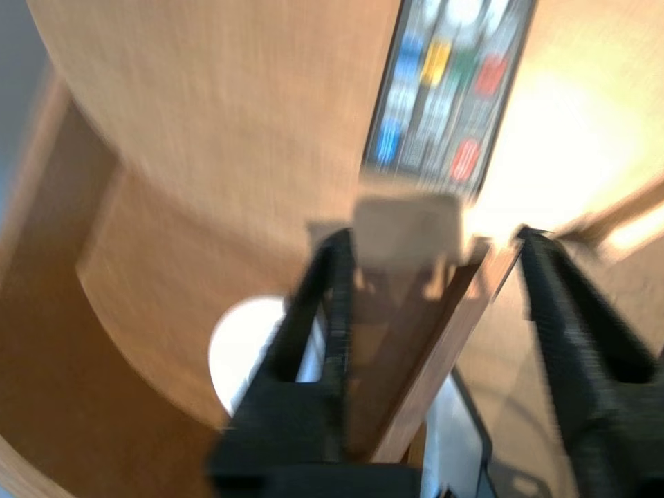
Find the depth of the spot at pixel (635, 435).
around 65 mm
For the spot at pixel (514, 412) and the spot at pixel (161, 110), which is farther from the camera?
the spot at pixel (514, 412)
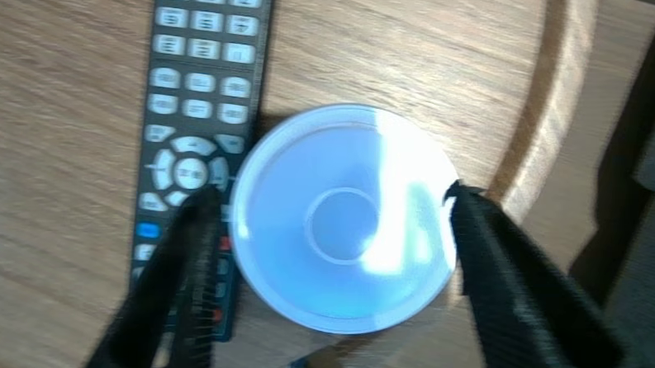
Find the depth of the spot at pixel (278, 169).
around 176 mm
For the spot at pixel (609, 159) and the spot at pixel (150, 17), which is farther from the camera?
the spot at pixel (609, 159)
